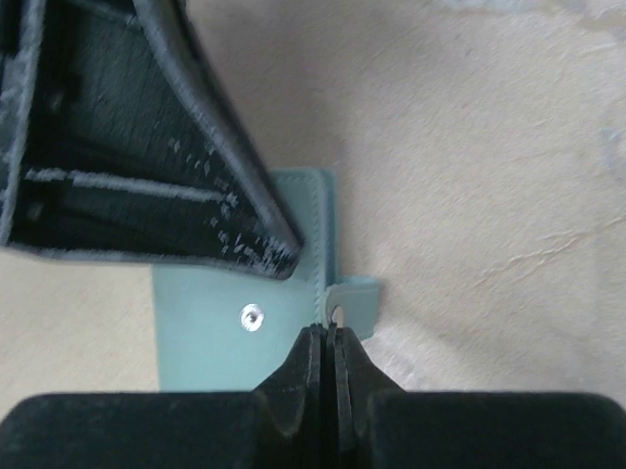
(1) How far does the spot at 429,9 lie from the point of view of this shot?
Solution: 6.4 inches
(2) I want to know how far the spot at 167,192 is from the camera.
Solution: 5.0 inches
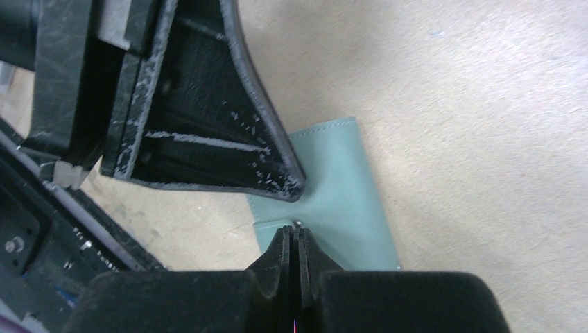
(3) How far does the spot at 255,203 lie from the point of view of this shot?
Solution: 6.9 inches
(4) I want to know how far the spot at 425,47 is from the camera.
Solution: 6.3 inches
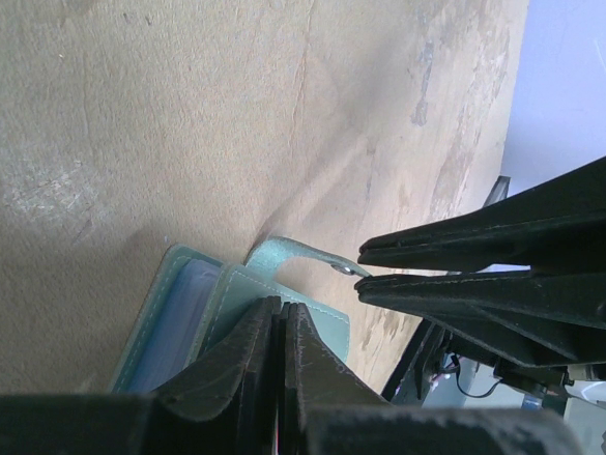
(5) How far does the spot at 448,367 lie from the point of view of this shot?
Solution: 22.6 inches
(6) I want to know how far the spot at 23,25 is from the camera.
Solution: 3.6 inches
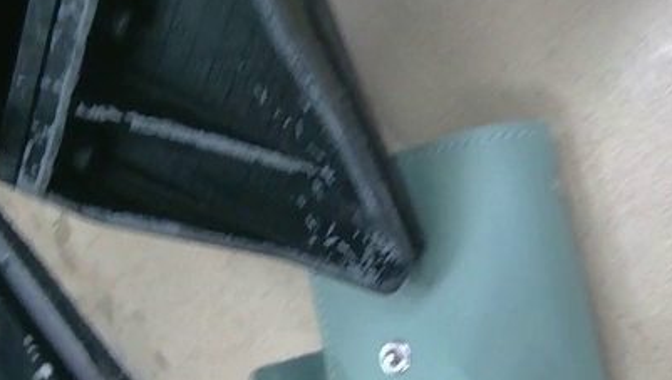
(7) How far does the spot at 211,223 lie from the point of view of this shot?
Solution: 6.3 inches
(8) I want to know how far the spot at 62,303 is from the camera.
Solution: 12.6 inches
